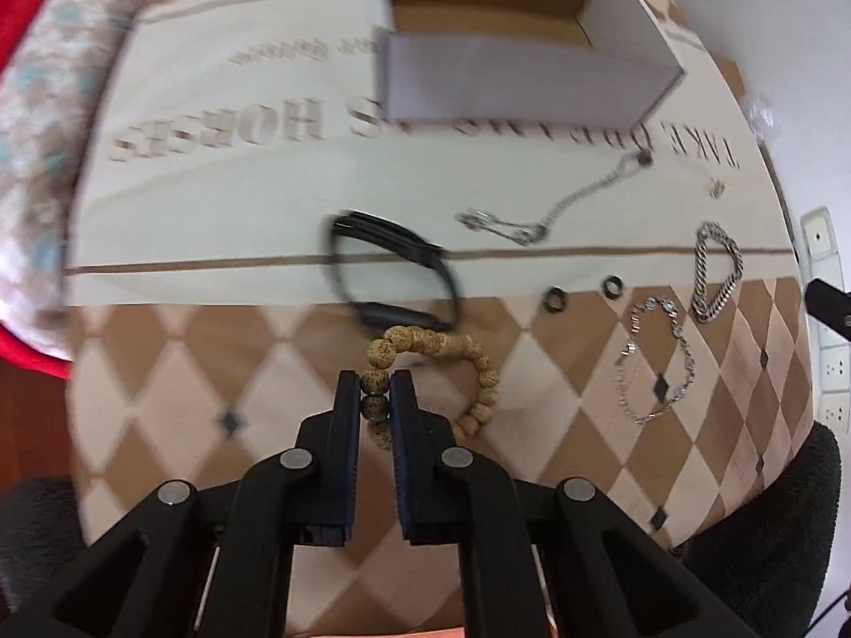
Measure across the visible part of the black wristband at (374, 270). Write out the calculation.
Actual size ≈ 6.1 cm
Endpoints: (328, 269), (450, 272)
Size in pixels = √((450 - 328)² + (272 - 269)²) = 122 px
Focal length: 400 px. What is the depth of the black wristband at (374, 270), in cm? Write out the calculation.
Depth = focal length · actual size / size in pixels = 400 · 6.1 / 122 = 20.0 cm
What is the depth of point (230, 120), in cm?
22.2
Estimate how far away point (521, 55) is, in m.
0.165
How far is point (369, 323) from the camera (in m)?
0.191
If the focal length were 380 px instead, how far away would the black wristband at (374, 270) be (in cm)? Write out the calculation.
Depth = focal length · actual size / size in pixels = 380 · 6.1 / 122 = 19.0 cm
